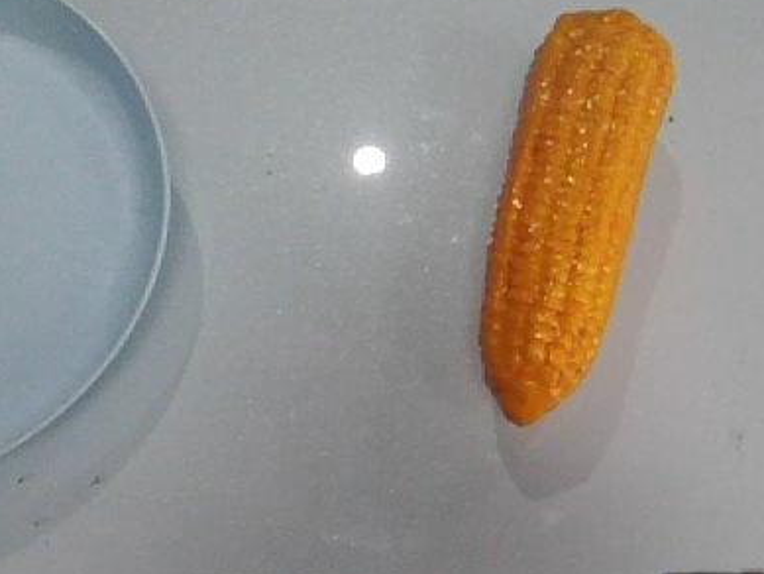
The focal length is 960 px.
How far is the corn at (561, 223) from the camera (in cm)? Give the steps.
Actual size: about 13.2 cm
Opposite edges: (509, 415), (619, 11)
Size in pixels = sqrt((619 - 509)^2 + (415 - 11)^2) = 419 px
Depth = focal length * actual size / size in pixels = 960 * 13.2 / 419 = 30.2 cm
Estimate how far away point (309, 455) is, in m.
0.303
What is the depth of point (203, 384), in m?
0.311
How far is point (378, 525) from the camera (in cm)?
29.5
